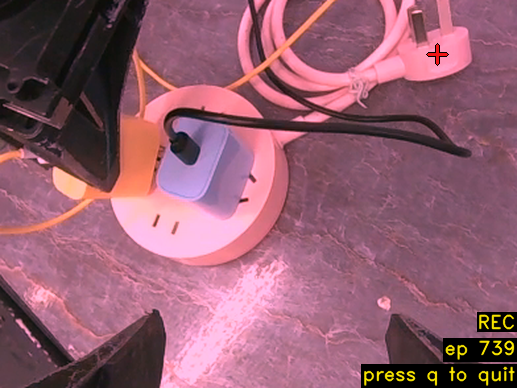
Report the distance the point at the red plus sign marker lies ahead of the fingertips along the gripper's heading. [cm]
16.5 centimeters
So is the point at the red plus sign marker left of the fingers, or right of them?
Right
